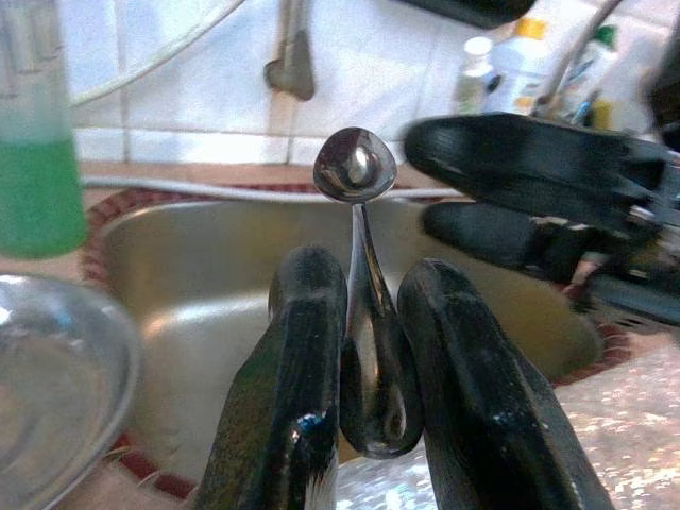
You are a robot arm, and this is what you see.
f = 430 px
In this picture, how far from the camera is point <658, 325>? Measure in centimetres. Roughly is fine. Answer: 14 cm
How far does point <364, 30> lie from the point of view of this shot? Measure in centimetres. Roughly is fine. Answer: 51 cm
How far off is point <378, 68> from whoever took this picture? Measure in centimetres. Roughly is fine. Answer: 55 cm
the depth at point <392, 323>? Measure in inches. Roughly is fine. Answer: 4 in
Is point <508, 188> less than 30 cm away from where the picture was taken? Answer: Yep
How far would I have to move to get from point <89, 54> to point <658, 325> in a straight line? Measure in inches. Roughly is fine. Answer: 19 in
